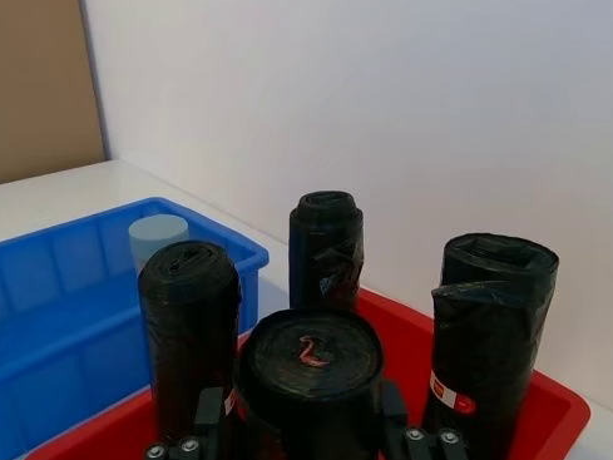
(1) Can you measure the spot at column 446, row 325 to the spot at column 63, row 327? Measure in inches.
Solution: 13.4 in
(2) What's the distance to the spot at column 446, row 325 from the camera position? Measure in inches.
Solution: 8.6 in
(3) From the camera, how far is the spot at column 582, row 178? Measure in inches.
Solution: 12.8 in
(4) Does the spot at column 63, row 327 lie farther from the camera than the spot at column 582, row 97?
Solution: yes
(5) How far from the camera would you say the spot at column 611, row 89 is? Measure in inches.
Solution: 11.8 in
